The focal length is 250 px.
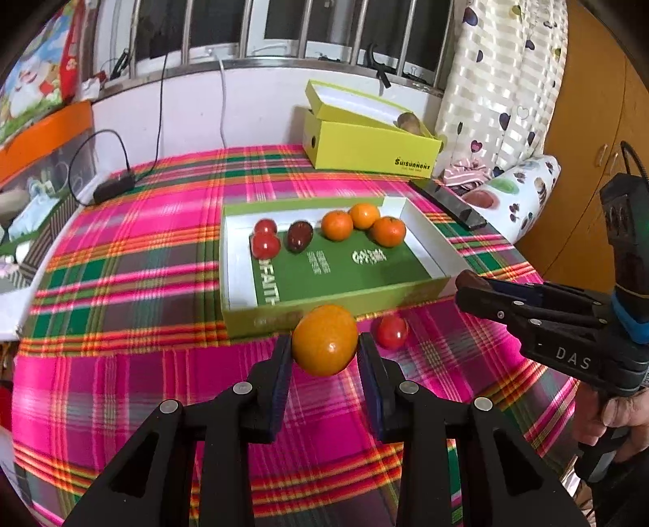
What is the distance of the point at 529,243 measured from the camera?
80.9 cm

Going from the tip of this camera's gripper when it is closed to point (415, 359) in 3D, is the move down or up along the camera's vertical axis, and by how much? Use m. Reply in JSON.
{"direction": "down", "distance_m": 0.038}

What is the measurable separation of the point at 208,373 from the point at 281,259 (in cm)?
13.8

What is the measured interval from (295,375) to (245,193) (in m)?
0.280

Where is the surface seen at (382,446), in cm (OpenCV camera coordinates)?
(4.2, 12.2, 14.4)

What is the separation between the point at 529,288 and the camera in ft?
0.469

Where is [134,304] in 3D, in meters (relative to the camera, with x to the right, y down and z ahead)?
(-0.187, 0.028, 0.193)

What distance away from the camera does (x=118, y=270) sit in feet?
0.708

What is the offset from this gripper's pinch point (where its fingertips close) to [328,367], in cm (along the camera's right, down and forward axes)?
(0.2, 0.6, -2.5)

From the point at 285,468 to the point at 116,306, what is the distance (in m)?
0.216

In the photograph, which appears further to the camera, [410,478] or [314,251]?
[314,251]

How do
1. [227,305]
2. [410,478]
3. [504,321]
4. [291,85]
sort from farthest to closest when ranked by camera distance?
[291,85]
[227,305]
[504,321]
[410,478]

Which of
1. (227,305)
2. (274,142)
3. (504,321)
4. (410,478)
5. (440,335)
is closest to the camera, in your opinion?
(410,478)

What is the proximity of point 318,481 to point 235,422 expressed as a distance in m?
0.114

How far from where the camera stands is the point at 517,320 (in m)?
0.105

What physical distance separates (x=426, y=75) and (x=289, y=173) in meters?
0.606

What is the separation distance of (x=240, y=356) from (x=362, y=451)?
0.380 ft

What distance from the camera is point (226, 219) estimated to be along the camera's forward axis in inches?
10.56

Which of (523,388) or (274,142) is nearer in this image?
(523,388)

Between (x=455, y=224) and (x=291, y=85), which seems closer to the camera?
(x=455, y=224)

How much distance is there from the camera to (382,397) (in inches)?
2.95

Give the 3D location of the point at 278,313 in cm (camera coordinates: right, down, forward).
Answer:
(-3.4, 2.8, 18.1)

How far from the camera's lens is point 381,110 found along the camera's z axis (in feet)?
1.602

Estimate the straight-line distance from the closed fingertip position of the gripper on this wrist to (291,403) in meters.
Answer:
0.069

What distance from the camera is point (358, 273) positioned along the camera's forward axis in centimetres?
25.8

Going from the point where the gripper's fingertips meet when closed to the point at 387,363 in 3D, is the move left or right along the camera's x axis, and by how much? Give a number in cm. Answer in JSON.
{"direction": "right", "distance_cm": 2.6}

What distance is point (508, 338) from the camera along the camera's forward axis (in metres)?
0.220
